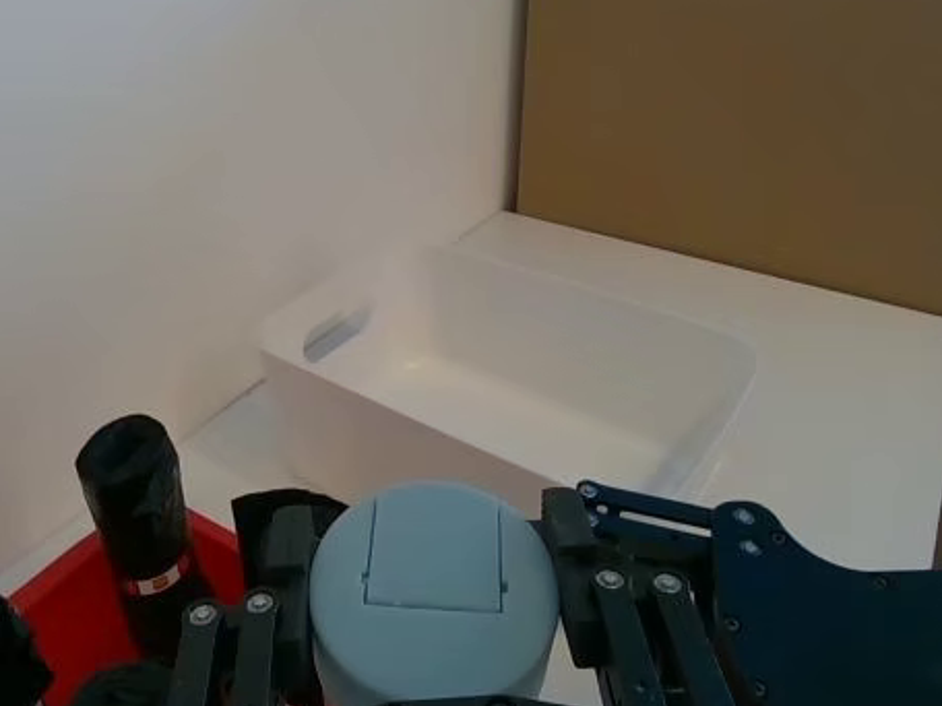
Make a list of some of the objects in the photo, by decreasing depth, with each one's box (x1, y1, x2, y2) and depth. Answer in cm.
white plastic bin: [262, 248, 756, 514]; 65.6 cm
black bag roll: [76, 415, 213, 663]; 36.9 cm

